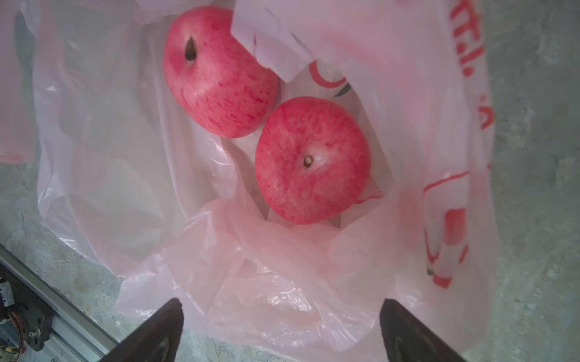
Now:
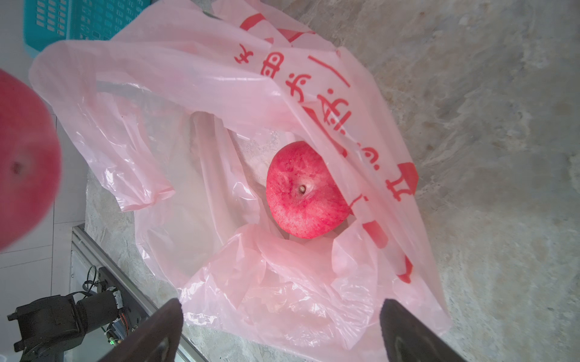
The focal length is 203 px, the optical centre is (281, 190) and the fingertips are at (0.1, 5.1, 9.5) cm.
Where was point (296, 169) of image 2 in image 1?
[309, 131]
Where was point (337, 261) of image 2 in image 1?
[337, 253]
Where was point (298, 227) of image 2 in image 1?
[297, 209]
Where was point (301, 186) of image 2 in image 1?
[307, 157]
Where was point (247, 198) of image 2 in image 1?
[220, 162]
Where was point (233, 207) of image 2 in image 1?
[199, 171]
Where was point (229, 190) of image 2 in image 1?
[195, 147]
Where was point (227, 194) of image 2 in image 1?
[192, 153]
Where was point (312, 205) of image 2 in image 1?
[323, 183]
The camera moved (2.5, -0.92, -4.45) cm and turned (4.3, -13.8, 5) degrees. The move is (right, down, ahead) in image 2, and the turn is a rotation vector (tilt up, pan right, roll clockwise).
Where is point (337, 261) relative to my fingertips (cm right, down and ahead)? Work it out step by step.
Match in image 1: (337, 253)
Lens distortion: small
With the camera's turn undone = (337, 253) rotated by (-4.3, 13.8, -5) degrees = (404, 270)
Parallax in x = 404 - 337 = 67 px
Pixels from centre = 404 - 281 = 123 px
Depth = (focal length × move right - pixels from centre × move ahead) / parallax = (203 × 2.5 - 123 × (-4.45)) / 67 = (507.5 - (-547.35)) / 67 = 1054.85 / 67 = 15.7 cm
Right of the camera ≈ 4.3 cm
Down from the camera ≈ 5.2 cm
From the fingertips = (right, down, depth) - fingertips = (4.3, 5.2, 15.7) - (0.1, 5.1, 9.5) = (4.2, 0.1, 6.2) cm
Between the fingers? no
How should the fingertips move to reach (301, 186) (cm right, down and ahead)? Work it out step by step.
Match in image 1: (307, 157)
Lens distortion: small
With the camera's turn undone = (307, 157) rotated by (-4.3, 13.8, -5) degrees = (356, 167)
Parallax in x = 356 - 301 = 55 px
Pixels from centre = 356 - 281 = 75 px
Depth = (focal length × move right - pixels from centre × move ahead) / parallax = (203 × 2.5 - 75 × (-4.45)) / 55 = (507.5 - (-333.75)) / 55 = 841.25 / 55 = 15.3 cm
Right of the camera = (x - centre x) × depth / focal length = (301 - 281) × 15.3 / 203 = 1.5 cm
Down from the camera = (y - centre y) × depth / focal length = (186 - 190) × 15.3 / 203 = -0.3 cm
From the fingertips = (right, down, depth) - fingertips = (1.5, -0.3, 15.3) - (0.1, 5.1, 9.5) = (1.4, -5.4, 5.8) cm
Between the fingers? no
